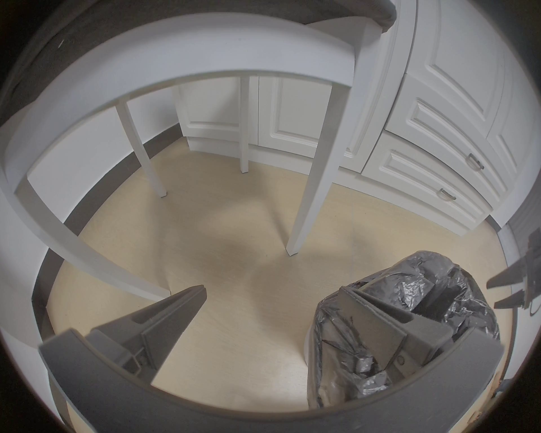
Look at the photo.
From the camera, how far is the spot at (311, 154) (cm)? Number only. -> 49.2
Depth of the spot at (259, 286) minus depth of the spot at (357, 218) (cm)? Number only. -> -13.9
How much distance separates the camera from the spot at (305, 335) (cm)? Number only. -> 25.5
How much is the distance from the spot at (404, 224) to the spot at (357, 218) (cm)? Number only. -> 23.7
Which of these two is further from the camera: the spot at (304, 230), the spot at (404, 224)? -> spot at (404, 224)
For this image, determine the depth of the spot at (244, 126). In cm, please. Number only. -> 41.5
